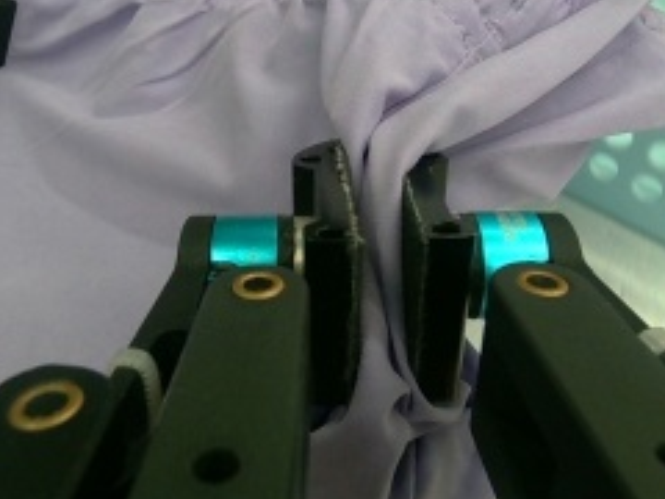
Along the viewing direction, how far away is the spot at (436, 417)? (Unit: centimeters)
9.2 cm
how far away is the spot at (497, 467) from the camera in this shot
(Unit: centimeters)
7.9 cm
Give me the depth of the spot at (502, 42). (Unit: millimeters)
119 mm
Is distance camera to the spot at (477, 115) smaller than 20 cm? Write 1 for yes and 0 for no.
1
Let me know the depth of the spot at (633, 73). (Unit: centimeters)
11.5 cm
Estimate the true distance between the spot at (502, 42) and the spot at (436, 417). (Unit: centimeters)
7.4 cm
